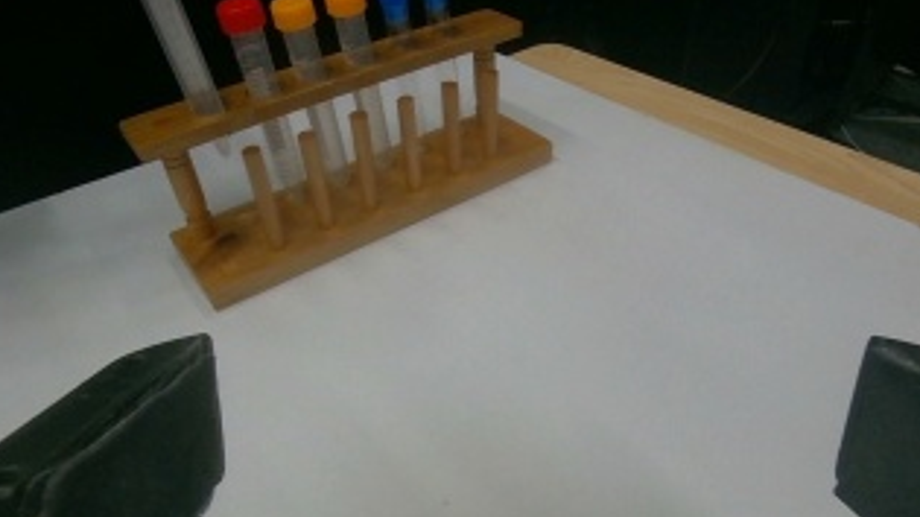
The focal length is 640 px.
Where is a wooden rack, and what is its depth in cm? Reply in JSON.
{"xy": [246, 243], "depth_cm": 35.5}
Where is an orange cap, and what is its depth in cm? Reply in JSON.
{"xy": [343, 10], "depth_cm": 32.9}
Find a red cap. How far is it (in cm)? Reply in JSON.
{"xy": [238, 10], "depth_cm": 29.6}
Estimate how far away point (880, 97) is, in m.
1.759
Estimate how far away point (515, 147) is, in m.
0.418
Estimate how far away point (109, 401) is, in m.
0.067
